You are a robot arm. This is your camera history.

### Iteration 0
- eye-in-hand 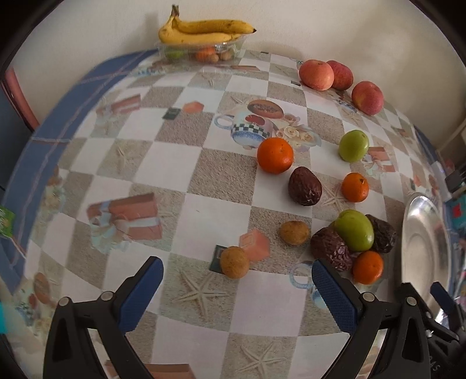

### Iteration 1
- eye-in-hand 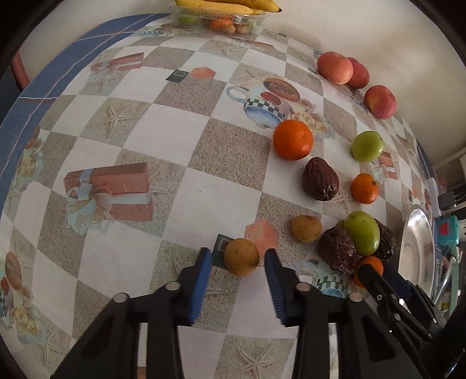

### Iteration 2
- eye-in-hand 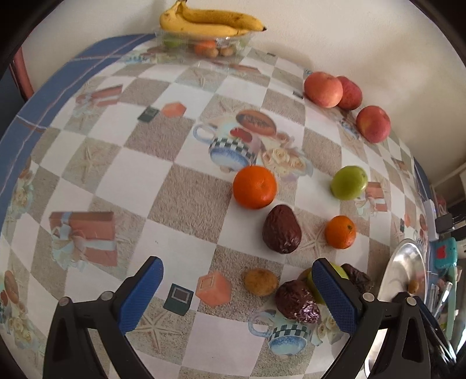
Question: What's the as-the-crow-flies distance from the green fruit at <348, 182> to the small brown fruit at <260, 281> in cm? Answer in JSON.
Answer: {"value_cm": 14.0}

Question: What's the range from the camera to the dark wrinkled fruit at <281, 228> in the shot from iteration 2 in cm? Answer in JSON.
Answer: {"value_cm": 13.8}

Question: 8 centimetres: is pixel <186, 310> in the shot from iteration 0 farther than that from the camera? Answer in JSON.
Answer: {"value": true}

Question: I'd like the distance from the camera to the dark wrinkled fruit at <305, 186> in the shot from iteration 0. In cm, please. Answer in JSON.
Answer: {"value_cm": 15.8}

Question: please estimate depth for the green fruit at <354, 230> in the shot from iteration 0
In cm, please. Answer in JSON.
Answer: {"value_cm": 14.6}

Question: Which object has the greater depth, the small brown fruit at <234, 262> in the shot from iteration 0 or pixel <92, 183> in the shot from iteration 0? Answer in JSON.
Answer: {"value": "pixel <92, 183> in the shot from iteration 0"}

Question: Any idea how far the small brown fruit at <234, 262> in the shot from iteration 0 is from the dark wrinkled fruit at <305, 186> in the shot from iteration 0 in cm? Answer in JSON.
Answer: {"value_cm": 9.3}

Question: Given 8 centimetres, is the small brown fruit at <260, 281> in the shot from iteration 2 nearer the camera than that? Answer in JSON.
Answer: {"value": false}

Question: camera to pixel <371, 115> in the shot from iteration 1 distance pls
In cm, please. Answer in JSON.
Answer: {"value_cm": 25.3}

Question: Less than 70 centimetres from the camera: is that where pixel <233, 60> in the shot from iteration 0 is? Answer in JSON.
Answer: {"value": true}

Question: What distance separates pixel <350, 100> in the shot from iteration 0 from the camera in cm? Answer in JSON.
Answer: {"value_cm": 29.4}

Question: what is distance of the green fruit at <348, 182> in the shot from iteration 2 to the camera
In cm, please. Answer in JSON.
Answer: {"value_cm": 16.9}

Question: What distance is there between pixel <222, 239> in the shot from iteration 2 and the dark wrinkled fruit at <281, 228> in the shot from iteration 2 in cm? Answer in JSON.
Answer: {"value_cm": 5.2}

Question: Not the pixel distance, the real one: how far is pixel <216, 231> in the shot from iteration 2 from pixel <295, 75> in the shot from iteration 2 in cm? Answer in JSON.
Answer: {"value_cm": 36.2}

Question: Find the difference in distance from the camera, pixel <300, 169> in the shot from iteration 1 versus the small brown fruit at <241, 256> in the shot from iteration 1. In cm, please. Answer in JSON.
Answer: {"value_cm": 5.8}

